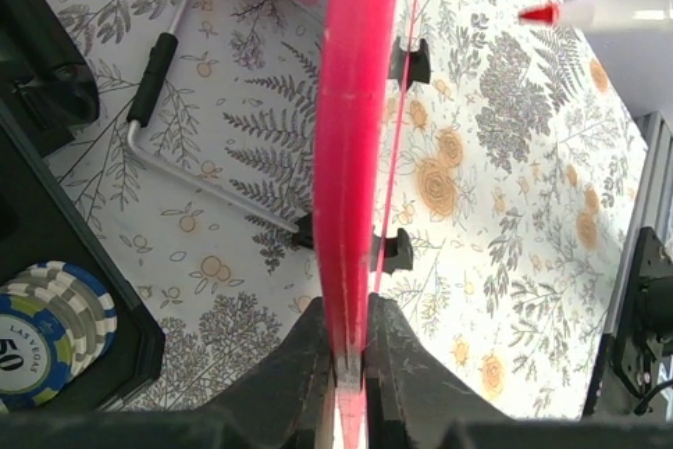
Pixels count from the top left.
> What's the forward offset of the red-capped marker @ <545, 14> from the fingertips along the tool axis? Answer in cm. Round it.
4
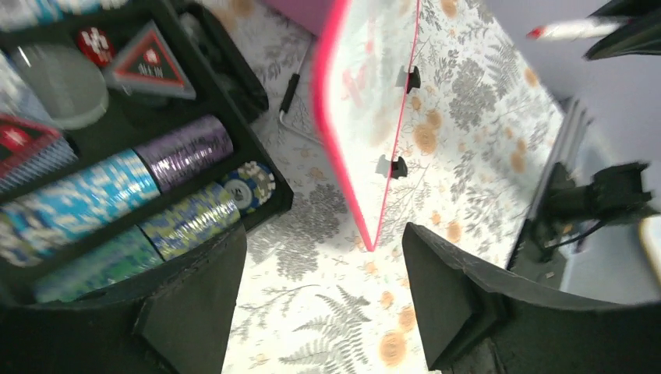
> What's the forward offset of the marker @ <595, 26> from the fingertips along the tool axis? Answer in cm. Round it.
10
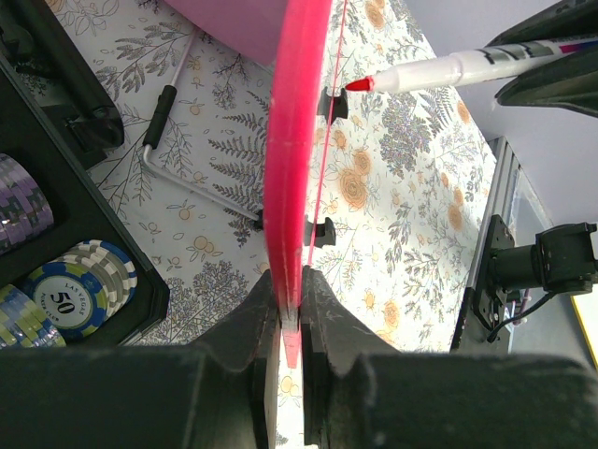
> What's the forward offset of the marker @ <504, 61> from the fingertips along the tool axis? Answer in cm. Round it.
4
